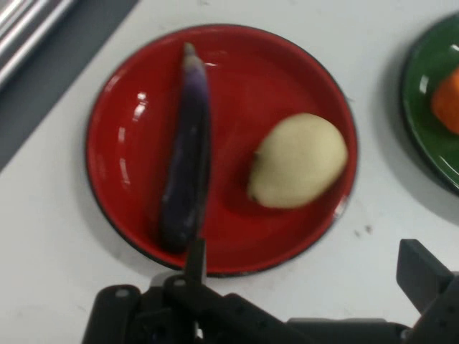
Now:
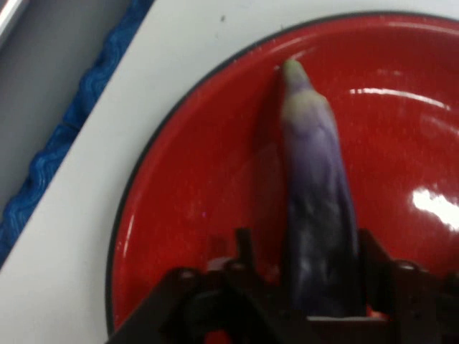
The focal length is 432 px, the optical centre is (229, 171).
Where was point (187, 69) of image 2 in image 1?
[145, 40]
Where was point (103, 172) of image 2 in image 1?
[92, 85]
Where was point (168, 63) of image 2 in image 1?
[135, 36]
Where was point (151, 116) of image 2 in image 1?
[122, 61]
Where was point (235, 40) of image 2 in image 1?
[172, 29]
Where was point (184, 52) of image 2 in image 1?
[144, 32]
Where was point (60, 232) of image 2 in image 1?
[65, 112]
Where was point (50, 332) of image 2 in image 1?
[52, 159]
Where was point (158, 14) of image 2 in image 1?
[133, 13]
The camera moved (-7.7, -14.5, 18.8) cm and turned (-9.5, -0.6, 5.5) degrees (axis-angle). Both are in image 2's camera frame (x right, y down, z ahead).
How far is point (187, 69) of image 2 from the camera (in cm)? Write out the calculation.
Same point in image 1: (145, 40)
Lens distortion: small
With the camera's turn undone = (145, 40) rotated by (9.5, 0.6, -5.5) degrees = (128, -33)
Parallax in y = -33 - 69 = -102 px
Pixels from centre = -33 - 171 = -204 px
Depth = (focal length * move down - pixels from centre * move ahead) / parallax = (432 * (-14.5) - (-204) * 18.8) / (-102) = (-6264 - (-3835.2)) / (-102) = -2428.8 / (-102) = 23.8 cm
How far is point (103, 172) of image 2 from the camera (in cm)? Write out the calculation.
Same point in image 1: (92, 85)
Lens distortion: small
With the camera's turn undone = (92, 85) rotated by (9.5, 0.6, -5.5) degrees = (79, 22)
Parallax in y = 22 - 172 = -150 px
Pixels from centre = 22 - 171 = -149 px
Depth = (focal length * move down - pixels from centre * move ahead) / parallax = (432 * (-14.5) - (-149) * 18.8) / (-150) = (-6264 - (-2801.2)) / (-150) = -3462.8 / (-150) = 23.1 cm
